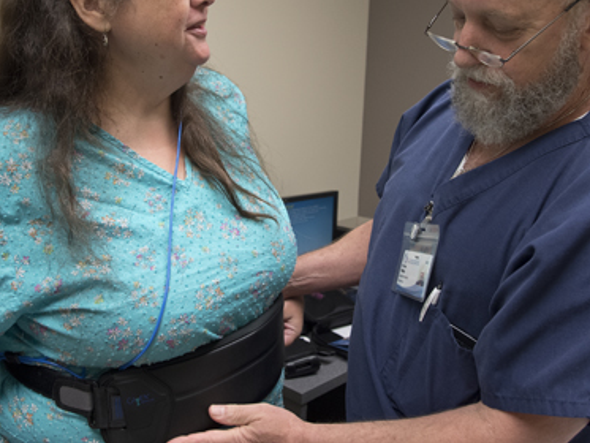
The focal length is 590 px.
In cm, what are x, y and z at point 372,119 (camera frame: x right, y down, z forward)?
(41, -54, 309)

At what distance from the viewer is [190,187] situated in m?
0.95

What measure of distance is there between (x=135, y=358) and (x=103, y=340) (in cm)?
6

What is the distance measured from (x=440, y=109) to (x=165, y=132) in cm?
59

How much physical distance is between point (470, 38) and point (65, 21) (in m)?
0.61

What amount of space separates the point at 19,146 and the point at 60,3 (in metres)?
0.23

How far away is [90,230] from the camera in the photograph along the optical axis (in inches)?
32.5

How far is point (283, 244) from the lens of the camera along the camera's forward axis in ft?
3.40

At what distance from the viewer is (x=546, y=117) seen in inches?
35.4

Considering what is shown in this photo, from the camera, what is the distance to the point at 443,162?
108cm

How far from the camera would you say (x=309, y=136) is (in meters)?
2.79

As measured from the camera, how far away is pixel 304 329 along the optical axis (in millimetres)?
2202

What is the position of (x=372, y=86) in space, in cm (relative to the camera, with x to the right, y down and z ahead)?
(41, -71, 305)

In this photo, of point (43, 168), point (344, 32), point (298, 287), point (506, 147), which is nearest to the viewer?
point (43, 168)

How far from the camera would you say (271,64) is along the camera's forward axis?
2466 mm

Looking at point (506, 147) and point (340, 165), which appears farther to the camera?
point (340, 165)

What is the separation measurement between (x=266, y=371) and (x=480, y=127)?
535mm

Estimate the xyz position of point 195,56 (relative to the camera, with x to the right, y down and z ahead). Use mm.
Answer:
(-157, -261, 914)

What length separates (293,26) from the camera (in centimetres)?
253

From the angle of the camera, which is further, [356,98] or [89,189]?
[356,98]

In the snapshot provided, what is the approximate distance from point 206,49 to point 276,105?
163 cm

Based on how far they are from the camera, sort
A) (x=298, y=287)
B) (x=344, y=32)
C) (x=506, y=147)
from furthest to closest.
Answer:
(x=344, y=32) > (x=298, y=287) > (x=506, y=147)

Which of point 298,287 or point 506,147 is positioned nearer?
point 506,147
